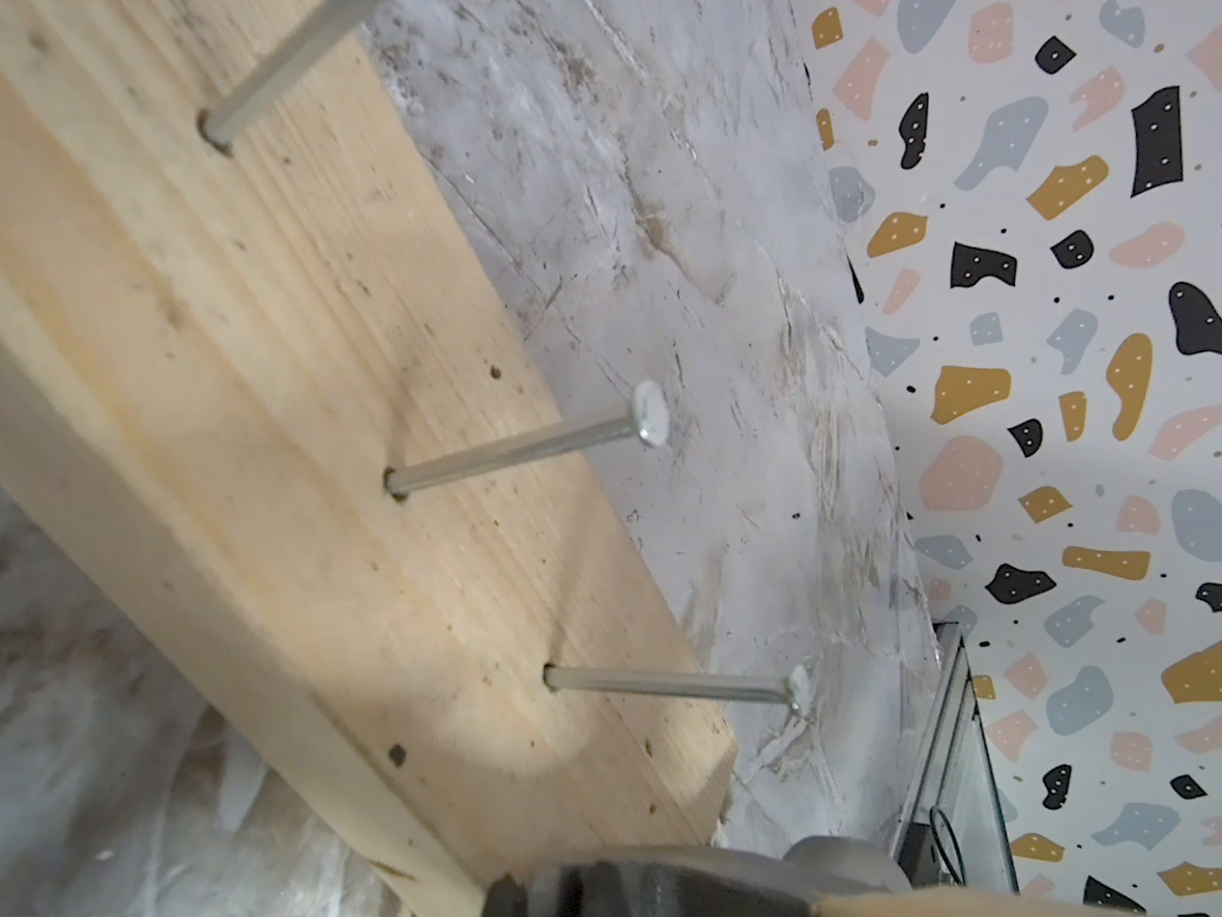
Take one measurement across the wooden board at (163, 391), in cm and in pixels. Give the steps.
Real span ≈ 8.0 cm
Edges: (1, 480), (459, 230)
Span in pixels = √((459 − 1)² + (480 − 230)²) = 522 px
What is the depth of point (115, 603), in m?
0.113
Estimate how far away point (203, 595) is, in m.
0.091
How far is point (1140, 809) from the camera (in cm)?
55.4
